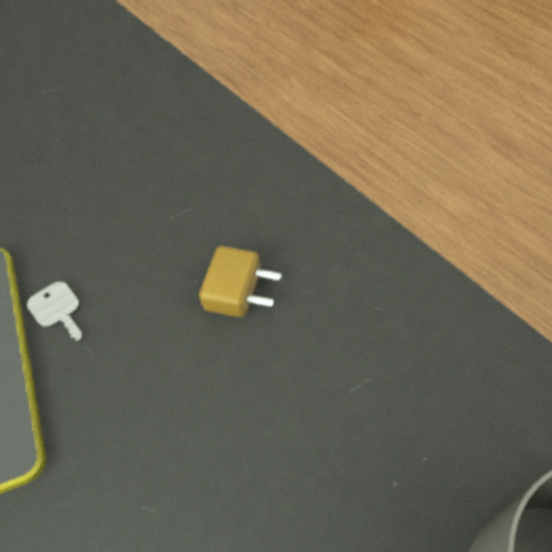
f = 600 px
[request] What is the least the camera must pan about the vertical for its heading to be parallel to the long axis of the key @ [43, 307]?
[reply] Approx. 34 deg.
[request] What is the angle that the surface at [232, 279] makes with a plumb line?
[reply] Approx. 90 deg.
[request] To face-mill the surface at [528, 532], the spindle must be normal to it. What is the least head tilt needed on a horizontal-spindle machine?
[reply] Approx. 90 deg.
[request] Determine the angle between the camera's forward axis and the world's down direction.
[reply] Approx. 33 deg.
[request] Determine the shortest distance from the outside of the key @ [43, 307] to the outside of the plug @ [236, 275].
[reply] Approx. 7 cm.
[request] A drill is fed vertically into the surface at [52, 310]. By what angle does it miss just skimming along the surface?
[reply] Approx. 90 deg.
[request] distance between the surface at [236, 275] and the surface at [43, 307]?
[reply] Approx. 12 cm.
